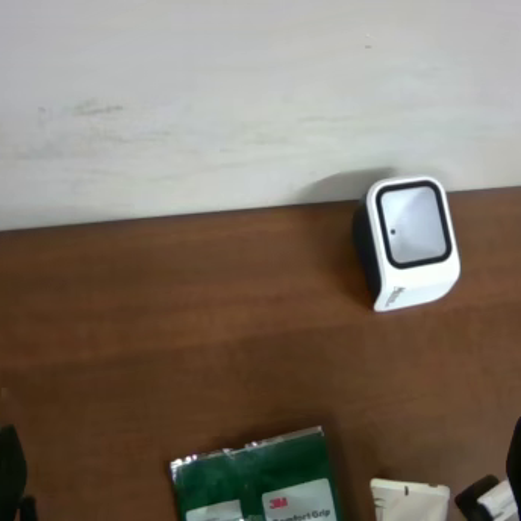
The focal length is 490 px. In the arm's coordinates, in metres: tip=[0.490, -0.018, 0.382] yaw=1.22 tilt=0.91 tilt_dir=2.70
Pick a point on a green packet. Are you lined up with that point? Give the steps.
Green packet: at (256, 492)
Spot straight below the gripper: (217, 496)
Error right in the picture ≈ 0.035 m
Error up in the picture ≈ 0.002 m
Picture right, in the arm's axes = (cos(yaw), sin(yaw)) = (cos(1.22), sin(1.22)) = (0.344, 0.939)
Picture up, in the arm's axes = (-sin(yaw), cos(yaw)) = (-0.939, 0.344)
Move = error right × picture right + error up × picture up = 0.035 × (0.344, 0.939) + 0.002 × (-0.939, 0.344) = (0.010, 0.034) m
Goal = tip + move = (0.490, -0.018) + (0.010, 0.034) = (0.500, 0.016) m
Distance to move = √(0.010² + 0.034²) = 0.035 m
Lined up (within 0.02 m)? 0.035 ≥ 0.02, so no
